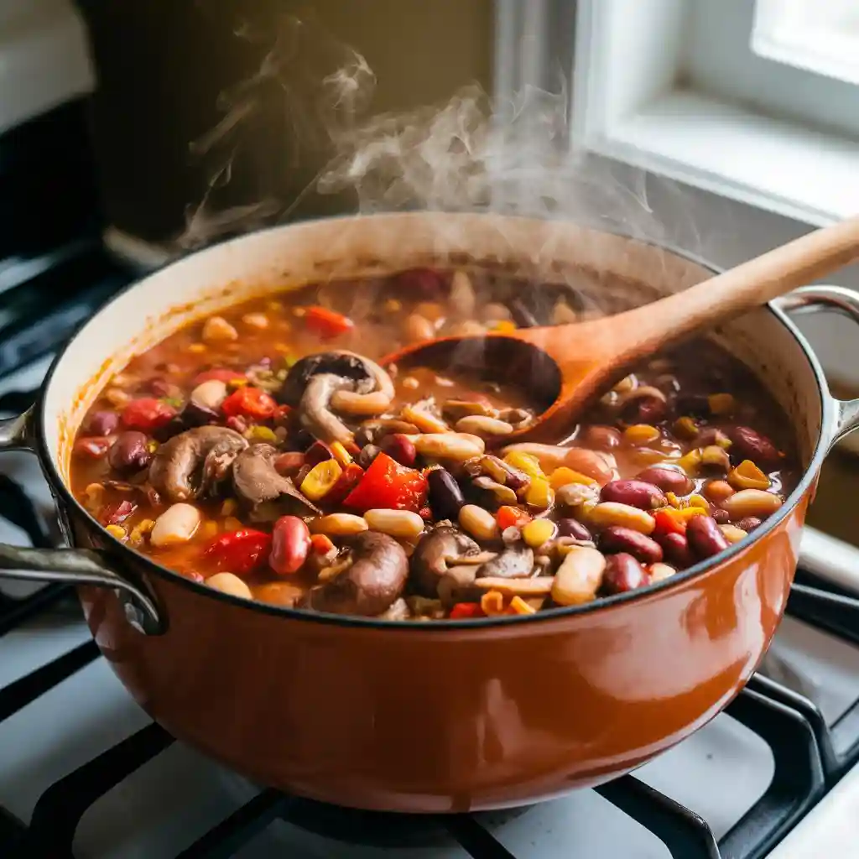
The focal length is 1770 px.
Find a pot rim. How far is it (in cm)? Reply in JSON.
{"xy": [478, 621], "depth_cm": 46.9}
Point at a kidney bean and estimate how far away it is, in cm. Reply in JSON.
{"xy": [630, 544], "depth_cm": 55.5}
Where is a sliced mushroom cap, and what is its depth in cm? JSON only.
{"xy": [363, 579], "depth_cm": 53.3}
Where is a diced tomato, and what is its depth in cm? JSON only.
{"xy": [388, 487], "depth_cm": 58.9}
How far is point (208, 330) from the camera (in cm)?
70.5
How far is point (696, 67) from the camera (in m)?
0.803
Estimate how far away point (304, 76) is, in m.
0.816
